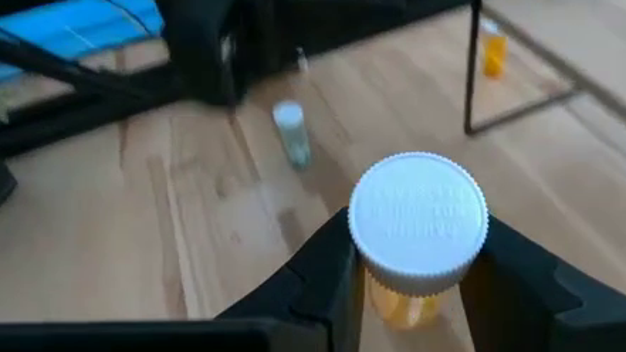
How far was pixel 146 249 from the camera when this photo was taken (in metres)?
0.433

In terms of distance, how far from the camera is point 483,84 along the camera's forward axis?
50.2cm

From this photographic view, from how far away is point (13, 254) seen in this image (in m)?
0.458

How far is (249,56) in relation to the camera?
221 millimetres

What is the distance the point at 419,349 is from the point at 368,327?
40mm

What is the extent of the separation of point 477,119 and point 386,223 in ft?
1.366

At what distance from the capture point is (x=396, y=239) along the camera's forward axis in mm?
84

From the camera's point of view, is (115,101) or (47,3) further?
(47,3)

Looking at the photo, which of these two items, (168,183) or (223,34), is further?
(168,183)

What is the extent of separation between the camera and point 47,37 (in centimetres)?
76.5

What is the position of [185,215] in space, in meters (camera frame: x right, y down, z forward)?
(-0.118, 0.036, 0.452)

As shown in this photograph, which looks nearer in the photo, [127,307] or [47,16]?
[127,307]

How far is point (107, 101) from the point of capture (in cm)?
57.1

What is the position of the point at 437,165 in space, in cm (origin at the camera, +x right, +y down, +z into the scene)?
(2.5, -0.2, 9.0)

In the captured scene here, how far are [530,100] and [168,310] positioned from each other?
405 mm

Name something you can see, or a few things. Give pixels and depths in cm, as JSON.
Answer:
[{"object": "orange bottle", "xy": [415, 239], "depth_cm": 8.3}]

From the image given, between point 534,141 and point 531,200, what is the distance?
0.251 feet

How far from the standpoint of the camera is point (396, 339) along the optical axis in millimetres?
332
